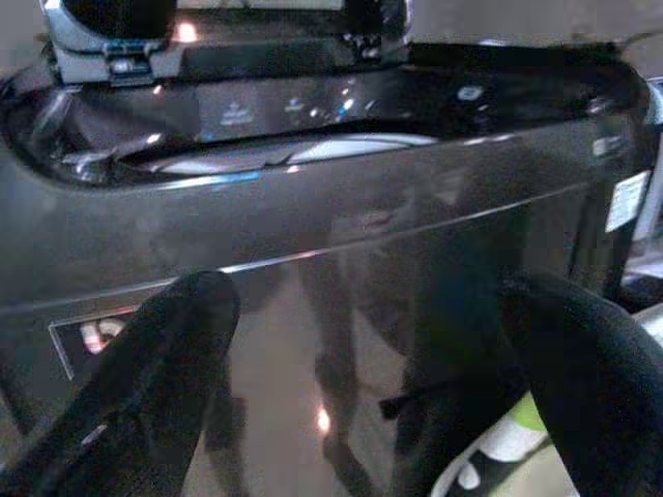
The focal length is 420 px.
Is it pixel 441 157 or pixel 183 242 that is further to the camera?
pixel 441 157

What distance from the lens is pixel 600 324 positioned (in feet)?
0.233

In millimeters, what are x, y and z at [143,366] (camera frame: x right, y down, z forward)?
(-30, 18, 65)

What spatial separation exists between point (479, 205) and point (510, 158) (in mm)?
37

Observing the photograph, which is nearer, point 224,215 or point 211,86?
point 224,215

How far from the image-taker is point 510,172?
27.8 centimetres

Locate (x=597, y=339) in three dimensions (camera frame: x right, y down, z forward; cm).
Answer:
(4.3, 1.5, 7.0)

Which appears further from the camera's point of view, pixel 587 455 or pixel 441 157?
pixel 441 157

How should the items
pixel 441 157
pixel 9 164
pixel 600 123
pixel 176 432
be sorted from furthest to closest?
pixel 600 123
pixel 441 157
pixel 9 164
pixel 176 432

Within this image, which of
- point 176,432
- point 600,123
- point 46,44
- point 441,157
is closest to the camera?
point 176,432

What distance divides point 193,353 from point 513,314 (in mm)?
69

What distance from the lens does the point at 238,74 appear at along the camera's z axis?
1.847ft

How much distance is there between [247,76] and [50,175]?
17.44 inches

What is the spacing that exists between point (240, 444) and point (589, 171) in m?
0.327

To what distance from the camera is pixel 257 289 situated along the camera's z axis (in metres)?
0.220

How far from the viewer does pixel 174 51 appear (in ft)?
1.690

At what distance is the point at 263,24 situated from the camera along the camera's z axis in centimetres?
56.1

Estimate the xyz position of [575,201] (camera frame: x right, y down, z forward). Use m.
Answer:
(0.191, -0.040, 0.337)

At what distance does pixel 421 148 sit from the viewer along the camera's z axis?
0.237m

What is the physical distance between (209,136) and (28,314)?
441mm

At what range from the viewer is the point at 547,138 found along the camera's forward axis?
290mm

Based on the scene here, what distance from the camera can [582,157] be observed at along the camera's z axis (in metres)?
0.322

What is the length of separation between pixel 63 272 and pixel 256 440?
151mm
